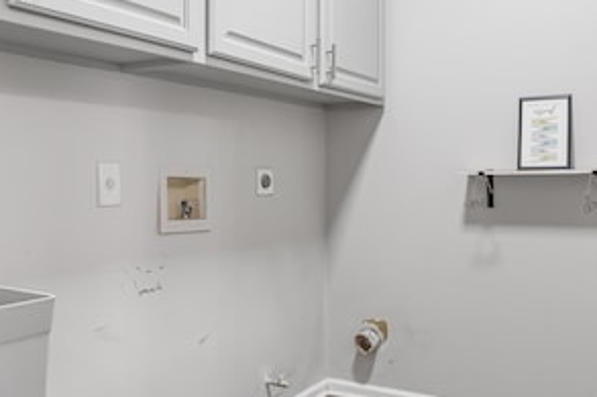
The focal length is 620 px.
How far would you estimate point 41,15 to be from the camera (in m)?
1.37

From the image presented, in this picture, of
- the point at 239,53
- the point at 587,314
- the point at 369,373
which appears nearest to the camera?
the point at 239,53

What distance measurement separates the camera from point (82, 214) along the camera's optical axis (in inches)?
71.0

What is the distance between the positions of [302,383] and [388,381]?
395 millimetres

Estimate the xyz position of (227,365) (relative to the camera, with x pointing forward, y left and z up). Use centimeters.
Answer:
(241, 27, -62)

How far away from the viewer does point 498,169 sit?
2.58m

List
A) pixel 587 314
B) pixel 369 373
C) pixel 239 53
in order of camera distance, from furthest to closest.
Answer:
pixel 369 373, pixel 587 314, pixel 239 53

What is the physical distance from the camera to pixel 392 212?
288 centimetres

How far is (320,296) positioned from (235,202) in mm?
828

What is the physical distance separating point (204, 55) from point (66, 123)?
1.41 ft

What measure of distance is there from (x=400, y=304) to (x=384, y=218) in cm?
40

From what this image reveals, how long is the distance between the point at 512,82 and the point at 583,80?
28 cm

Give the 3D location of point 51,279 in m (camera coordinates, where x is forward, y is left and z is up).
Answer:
(1.73, 0.66, -0.22)

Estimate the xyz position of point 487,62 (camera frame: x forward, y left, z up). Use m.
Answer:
(2.61, -0.81, 0.59)

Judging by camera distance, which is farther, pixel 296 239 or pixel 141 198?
pixel 296 239

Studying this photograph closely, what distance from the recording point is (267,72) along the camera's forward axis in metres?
2.09

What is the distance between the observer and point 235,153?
2420mm

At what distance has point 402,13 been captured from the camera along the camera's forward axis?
2.81 meters

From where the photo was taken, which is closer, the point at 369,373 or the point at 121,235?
the point at 121,235

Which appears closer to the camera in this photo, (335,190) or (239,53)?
(239,53)

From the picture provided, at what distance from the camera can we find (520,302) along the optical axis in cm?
259

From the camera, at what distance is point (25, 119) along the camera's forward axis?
5.41ft

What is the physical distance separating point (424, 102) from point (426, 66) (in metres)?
0.16
